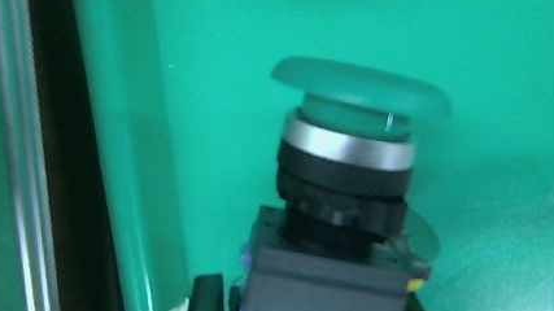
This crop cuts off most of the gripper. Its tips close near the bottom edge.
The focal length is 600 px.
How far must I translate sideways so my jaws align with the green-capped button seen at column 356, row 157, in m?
0.009 m right
